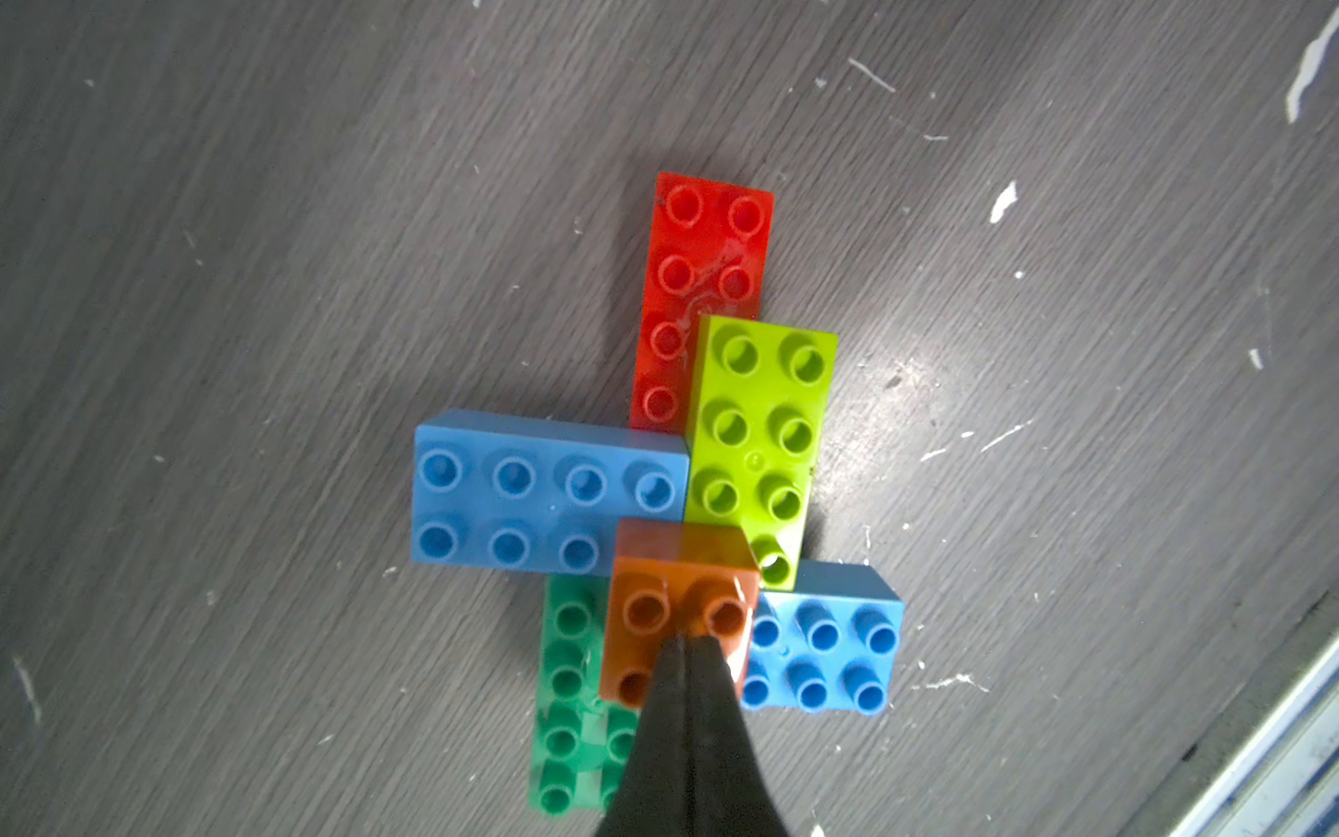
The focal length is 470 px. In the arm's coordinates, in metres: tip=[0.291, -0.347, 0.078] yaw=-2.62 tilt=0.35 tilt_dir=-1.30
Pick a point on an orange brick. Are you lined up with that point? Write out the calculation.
Orange brick: pixel (678, 562)
Spot straight below the gripper: (663, 538)
Gap right in the image ≈ 0.000 m
Gap up in the image ≈ 0.020 m, ignoring height (the point only appears below the landing spot because of the viewpoint)
Image right, in the arm's axes = (cos(yaw), sin(yaw)) = (cos(-2.62), sin(-2.62)) = (-0.867, -0.498)
Image up, in the arm's axes = (-sin(yaw), cos(yaw)) = (0.498, -0.867)
Move = gap right × image right + gap up × image up = 0.000 × (-0.867, -0.498) + 0.020 × (0.498, -0.867) = (0.010, -0.017) m
New position = tip + move = (0.291, -0.347) + (0.010, -0.017) = (0.301, -0.364) m
Length of the move = √(0.010² + (-0.017)²) = 0.01972 m
Lined up (within 0.02 m)? 0.01972 < 0.02, so yes
